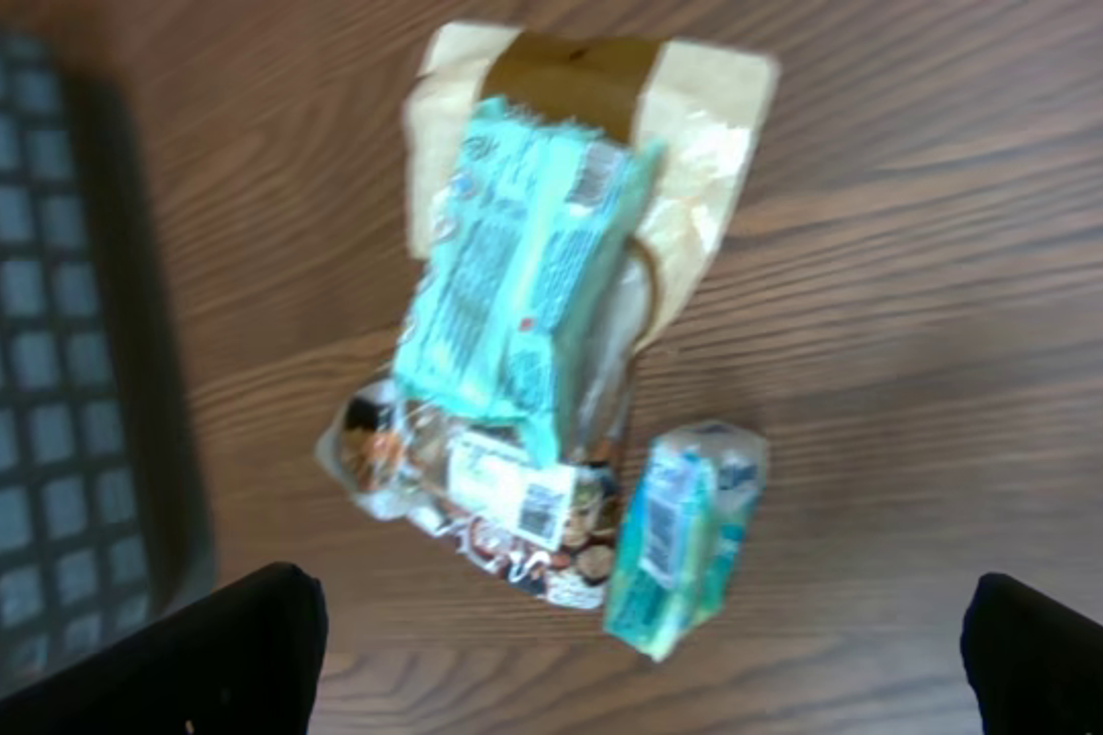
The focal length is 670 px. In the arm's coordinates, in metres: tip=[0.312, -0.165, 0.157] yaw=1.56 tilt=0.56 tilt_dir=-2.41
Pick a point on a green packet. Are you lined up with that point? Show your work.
Green packet: pixel (705, 470)
Going straight down, the gripper lands at: (807, 440)
Error right in the image ≈ -0.023 m
Error up in the image ≈ -0.003 m
Image right, in the arm's axes = (cos(yaw), sin(yaw)) = (cos(1.56), sin(1.56)) = (0.011, 1.000)
Image up, in the arm's axes = (-sin(yaw), cos(yaw)) = (-1.000, 0.011)
Move = error right × image right + error up × image up = -0.023 × (0.011, 1.000) + (-0.003) × (-1.000, 0.011) = (0.003, -0.023) m
New position = tip + move = (0.312, -0.165) + (0.003, -0.023) = (0.315, -0.188) m
Distance to move = √(0.003² + (-0.023)²) = 0.023 m
Lined up (within 0.02 m)? 0.023 ≥ 0.02, so no
